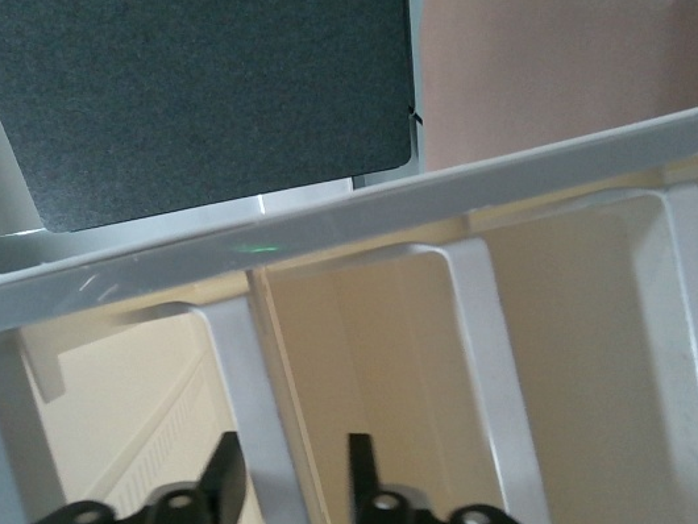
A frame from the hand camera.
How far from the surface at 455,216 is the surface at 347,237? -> 3.0 centimetres
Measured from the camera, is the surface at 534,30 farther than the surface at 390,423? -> Yes
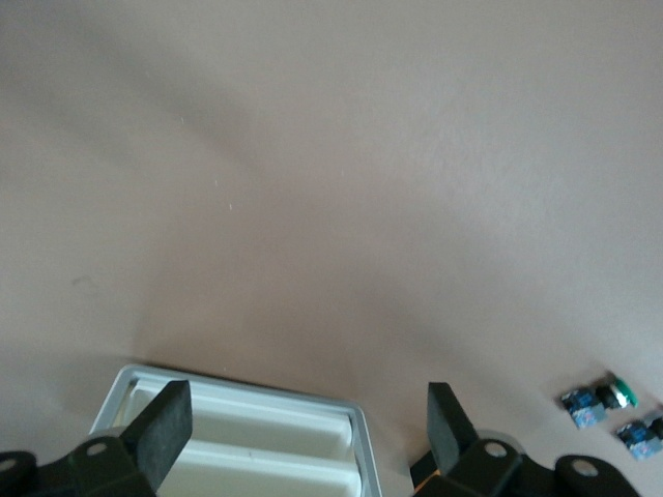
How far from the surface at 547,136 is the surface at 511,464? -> 35.2 centimetres
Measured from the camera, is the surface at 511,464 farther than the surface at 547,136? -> No
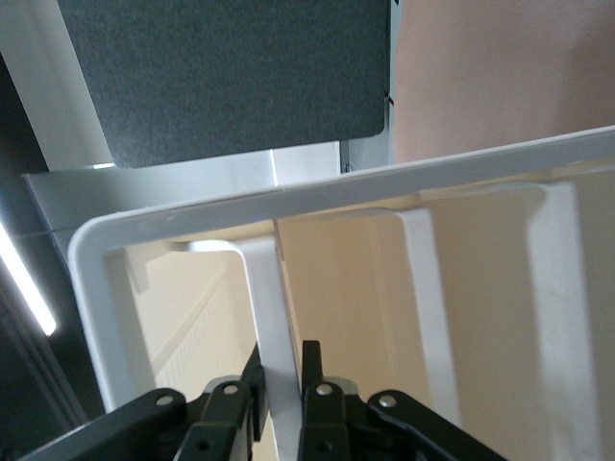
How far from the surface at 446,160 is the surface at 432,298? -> 6.0 centimetres
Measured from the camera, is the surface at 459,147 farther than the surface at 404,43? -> No
